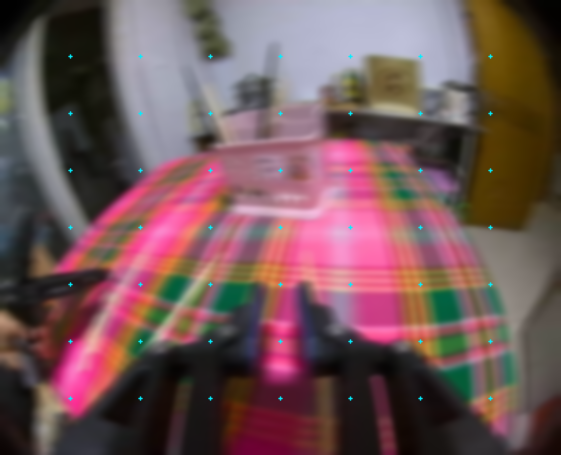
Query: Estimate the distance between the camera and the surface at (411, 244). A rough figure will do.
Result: about 21 cm
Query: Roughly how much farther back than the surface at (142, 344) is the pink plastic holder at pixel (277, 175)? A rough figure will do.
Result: about 9 cm
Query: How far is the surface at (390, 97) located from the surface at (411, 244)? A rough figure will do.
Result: about 102 cm
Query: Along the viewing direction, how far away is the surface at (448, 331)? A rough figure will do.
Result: about 13 cm
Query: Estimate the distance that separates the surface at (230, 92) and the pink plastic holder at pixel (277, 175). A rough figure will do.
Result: about 164 cm
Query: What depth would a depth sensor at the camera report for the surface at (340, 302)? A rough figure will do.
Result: about 18 cm
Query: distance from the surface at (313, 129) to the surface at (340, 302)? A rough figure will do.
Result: about 20 cm
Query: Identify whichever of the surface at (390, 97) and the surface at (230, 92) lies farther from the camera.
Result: the surface at (230, 92)
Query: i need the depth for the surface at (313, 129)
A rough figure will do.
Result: about 25 cm
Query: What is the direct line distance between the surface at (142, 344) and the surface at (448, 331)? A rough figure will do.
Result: about 29 cm
